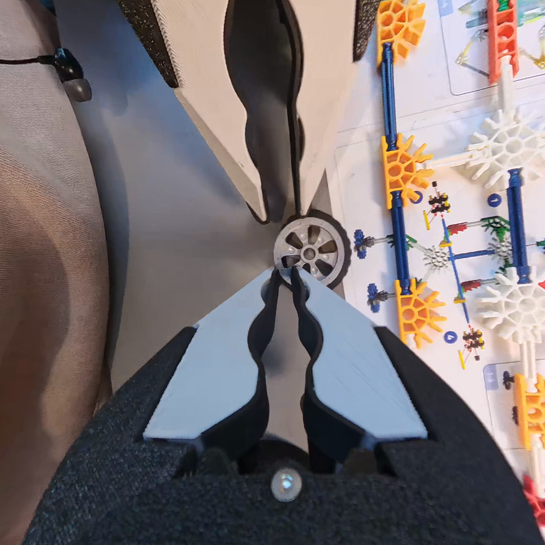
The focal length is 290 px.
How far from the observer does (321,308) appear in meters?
0.10

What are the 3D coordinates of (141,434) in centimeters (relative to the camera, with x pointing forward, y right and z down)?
(6.2, -2.9, 3.6)

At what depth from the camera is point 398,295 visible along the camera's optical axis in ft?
0.48

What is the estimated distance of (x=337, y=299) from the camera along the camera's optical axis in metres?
0.11

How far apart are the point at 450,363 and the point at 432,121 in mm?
129

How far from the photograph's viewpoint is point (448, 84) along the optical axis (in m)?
0.15

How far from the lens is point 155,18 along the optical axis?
0.10 metres

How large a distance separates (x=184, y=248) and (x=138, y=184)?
50mm

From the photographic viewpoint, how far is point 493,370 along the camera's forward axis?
140 millimetres

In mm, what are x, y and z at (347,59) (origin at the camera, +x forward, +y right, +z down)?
(109, 28, -75)

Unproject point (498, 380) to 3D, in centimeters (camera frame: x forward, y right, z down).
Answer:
(13.9, 12.0, 5.8)

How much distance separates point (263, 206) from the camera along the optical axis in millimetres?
143

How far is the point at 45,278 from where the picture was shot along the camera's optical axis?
0.16 metres

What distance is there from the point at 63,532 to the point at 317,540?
0.04 metres

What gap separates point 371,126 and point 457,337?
0.403 feet

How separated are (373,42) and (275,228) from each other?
0.11 metres

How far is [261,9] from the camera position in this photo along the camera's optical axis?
0.582 feet

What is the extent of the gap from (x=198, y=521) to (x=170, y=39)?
13.2 centimetres
